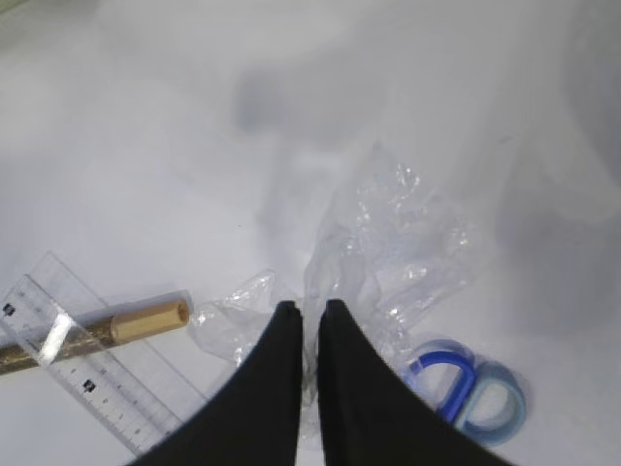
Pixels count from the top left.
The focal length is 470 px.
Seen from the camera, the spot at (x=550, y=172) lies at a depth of 189 mm.
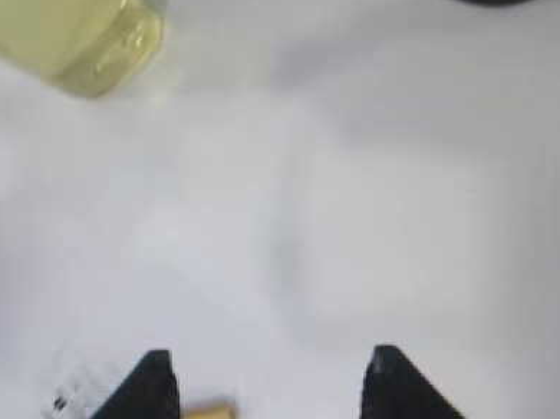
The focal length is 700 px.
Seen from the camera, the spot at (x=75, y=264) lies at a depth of 342 mm.
